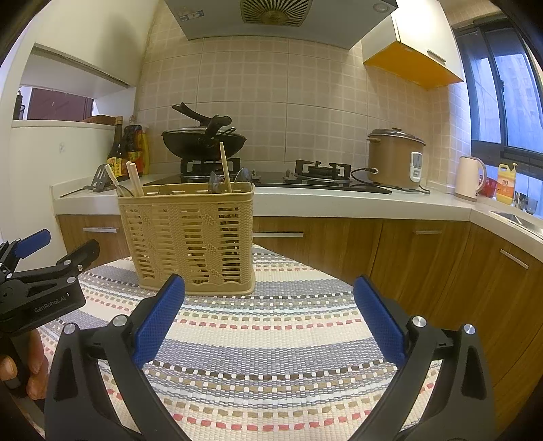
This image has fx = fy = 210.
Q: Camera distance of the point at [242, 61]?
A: It's about 82.3 cm away.
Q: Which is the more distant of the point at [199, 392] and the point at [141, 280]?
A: It would be the point at [141, 280].
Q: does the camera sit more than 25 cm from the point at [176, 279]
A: no
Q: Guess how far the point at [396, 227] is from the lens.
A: Depth: 51.5 cm.
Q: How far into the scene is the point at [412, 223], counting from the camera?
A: 51.6 cm.
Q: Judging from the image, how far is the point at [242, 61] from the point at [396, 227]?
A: I'd say 101.3 cm.
